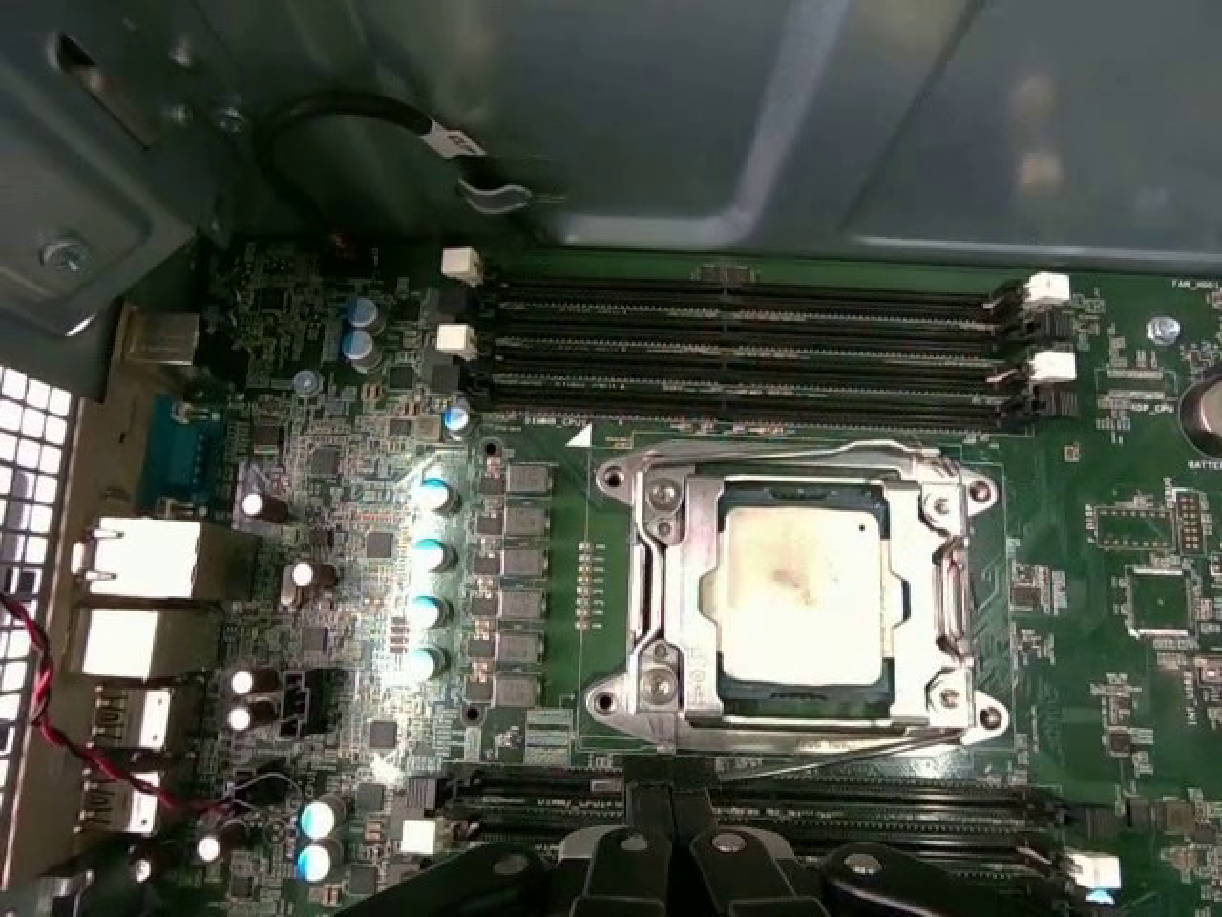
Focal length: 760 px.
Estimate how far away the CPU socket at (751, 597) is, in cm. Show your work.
True span ≈ 8.2 cm
Opposite edges: (631, 597), (969, 597)
Apparent span = 969 - 631 = 338 px
Distance = focal length · true span / apparent span = 760 · 8.2 / 338 = 18.4 cm
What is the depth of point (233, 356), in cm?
19.5
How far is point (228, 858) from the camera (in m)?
0.18
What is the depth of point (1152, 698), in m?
0.18
